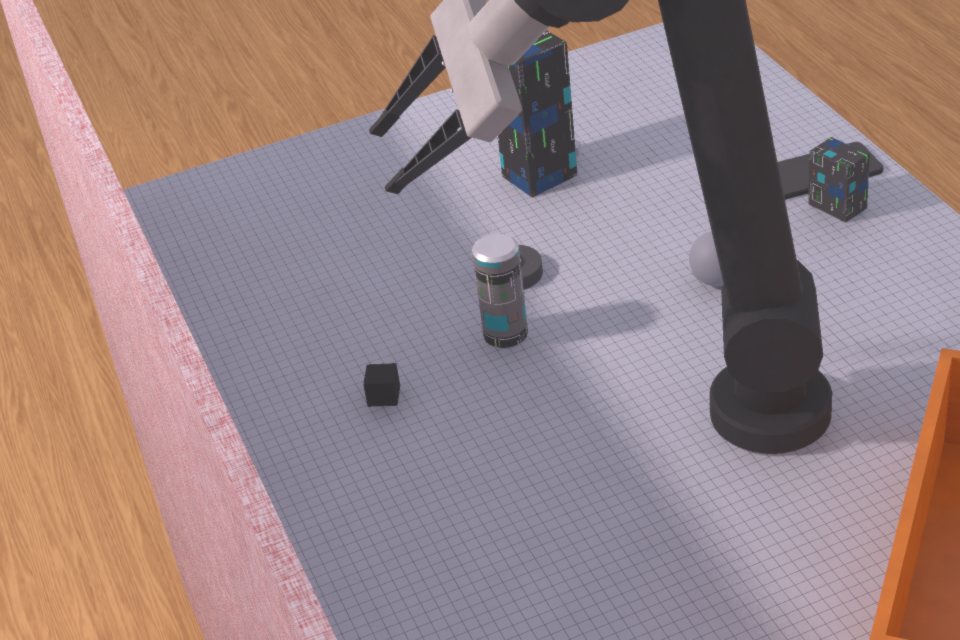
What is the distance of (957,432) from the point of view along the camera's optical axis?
176.2cm

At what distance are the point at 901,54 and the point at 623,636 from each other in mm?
2550

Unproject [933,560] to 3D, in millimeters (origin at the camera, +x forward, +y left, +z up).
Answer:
(1651, -443, -235)

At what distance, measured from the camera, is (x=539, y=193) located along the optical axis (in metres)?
2.212

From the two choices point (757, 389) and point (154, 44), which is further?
point (154, 44)

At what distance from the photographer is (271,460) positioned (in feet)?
6.122

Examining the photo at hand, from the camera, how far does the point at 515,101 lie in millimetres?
1532

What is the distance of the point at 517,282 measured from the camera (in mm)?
1921

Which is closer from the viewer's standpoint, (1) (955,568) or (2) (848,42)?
(1) (955,568)

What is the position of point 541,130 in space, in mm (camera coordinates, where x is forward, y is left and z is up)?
(2160, -79, 242)

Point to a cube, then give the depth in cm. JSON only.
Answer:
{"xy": [381, 384], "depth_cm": 189.6}

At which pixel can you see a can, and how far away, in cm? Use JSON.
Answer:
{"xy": [500, 290], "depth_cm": 191.5}

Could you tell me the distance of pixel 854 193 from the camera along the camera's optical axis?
208.0cm

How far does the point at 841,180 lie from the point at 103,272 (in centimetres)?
89.1

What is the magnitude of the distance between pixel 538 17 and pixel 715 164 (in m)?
0.235

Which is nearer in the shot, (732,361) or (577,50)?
(732,361)

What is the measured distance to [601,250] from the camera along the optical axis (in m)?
2.105

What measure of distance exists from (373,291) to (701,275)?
0.404m

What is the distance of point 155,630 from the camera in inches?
107.09
